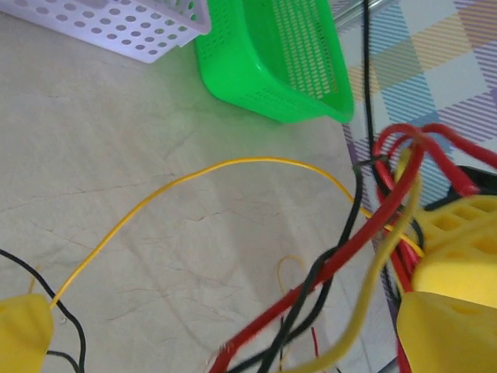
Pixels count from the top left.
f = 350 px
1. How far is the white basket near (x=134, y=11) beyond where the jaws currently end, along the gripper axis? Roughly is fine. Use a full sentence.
Only counting the approach direction, the white basket near (x=134, y=11) is forward of the fingertip plane by 0.24 meters.
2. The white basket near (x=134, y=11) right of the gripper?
no
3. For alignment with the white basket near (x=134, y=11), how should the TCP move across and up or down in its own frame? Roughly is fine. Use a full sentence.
The in-plane displacement from the gripper axis to the white basket near (x=134, y=11) amounts to 0.07 meters to the left and 0.07 meters up.
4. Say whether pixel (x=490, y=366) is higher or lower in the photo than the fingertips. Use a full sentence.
In the photo, pixel (x=490, y=366) appears lower than the fingertips.
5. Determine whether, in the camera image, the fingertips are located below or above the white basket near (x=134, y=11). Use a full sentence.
The fingertips appear below the white basket near (x=134, y=11) in the camera image.
